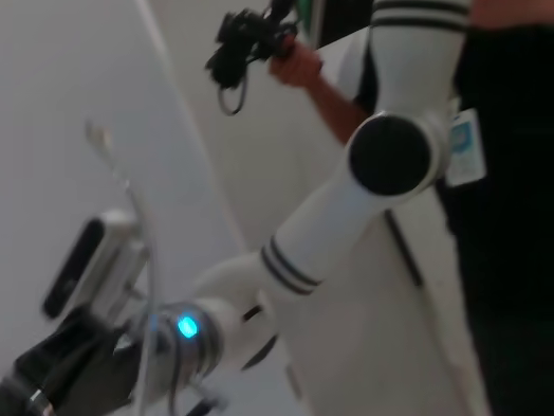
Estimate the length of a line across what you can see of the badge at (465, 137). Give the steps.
Actual size ≈ 10.9 cm
Opposite edges: (465, 110), (465, 183)
Size in the image = 183 - 110 = 73 px
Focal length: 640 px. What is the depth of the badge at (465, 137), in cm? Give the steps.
Distance from the camera = focal length × actual size / size in the image = 640 × 10.9 / 73 = 95.6 cm
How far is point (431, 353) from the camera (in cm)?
176.5
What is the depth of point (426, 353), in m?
1.766
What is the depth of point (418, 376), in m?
1.755
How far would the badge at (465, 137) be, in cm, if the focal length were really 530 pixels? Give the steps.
Distance from the camera = focal length × actual size / size in the image = 530 × 10.9 / 73 = 79.1 cm
